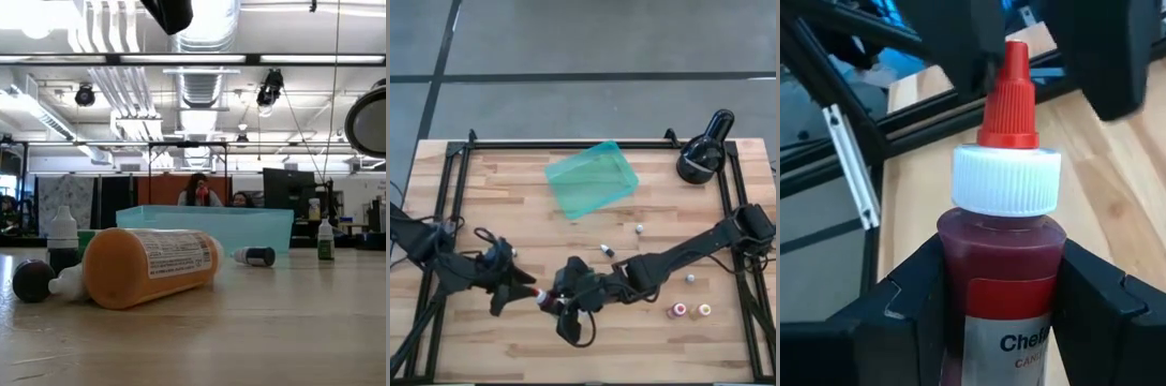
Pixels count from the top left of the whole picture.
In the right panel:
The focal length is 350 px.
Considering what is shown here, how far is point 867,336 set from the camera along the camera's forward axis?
0.037 metres

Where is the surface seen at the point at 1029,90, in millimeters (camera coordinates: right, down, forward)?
(13, -25, 84)

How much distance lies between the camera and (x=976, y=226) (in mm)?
86

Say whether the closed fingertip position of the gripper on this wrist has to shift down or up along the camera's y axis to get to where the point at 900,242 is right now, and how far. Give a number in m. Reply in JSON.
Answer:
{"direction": "down", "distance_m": 0.037}

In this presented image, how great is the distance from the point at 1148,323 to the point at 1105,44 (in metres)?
0.069

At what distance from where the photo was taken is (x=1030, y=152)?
0.082m

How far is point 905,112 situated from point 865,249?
206 millimetres

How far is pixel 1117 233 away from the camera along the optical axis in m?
0.311

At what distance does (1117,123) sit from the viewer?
1.257 feet

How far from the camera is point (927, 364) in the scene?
0.068 metres

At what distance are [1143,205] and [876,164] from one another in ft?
1.110

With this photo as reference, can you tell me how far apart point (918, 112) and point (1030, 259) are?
0.443m

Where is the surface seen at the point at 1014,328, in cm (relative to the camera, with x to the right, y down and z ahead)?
(1.0, 3.3, 8.5)

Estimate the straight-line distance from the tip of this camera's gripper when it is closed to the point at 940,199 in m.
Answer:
0.303

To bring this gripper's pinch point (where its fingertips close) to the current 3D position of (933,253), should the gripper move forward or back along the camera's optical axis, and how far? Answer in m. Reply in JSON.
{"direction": "back", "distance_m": 0.021}

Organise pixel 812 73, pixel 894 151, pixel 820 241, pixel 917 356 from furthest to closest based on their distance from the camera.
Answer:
1. pixel 820 241
2. pixel 894 151
3. pixel 812 73
4. pixel 917 356

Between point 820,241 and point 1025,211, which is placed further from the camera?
point 820,241

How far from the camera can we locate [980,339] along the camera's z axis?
0.085 m

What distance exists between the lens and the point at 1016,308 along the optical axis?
0.275 ft

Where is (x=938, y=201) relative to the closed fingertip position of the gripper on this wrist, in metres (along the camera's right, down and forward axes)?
(-0.050, -0.008, 0.299)

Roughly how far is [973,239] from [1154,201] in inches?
11.19

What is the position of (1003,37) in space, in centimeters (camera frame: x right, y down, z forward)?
(0.6, -3.0, 6.8)

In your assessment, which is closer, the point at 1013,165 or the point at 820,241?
the point at 1013,165

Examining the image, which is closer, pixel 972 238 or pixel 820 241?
pixel 972 238

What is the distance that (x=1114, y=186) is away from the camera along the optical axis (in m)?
0.339

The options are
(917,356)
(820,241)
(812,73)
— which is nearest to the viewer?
(917,356)

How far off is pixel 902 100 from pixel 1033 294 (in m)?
0.522
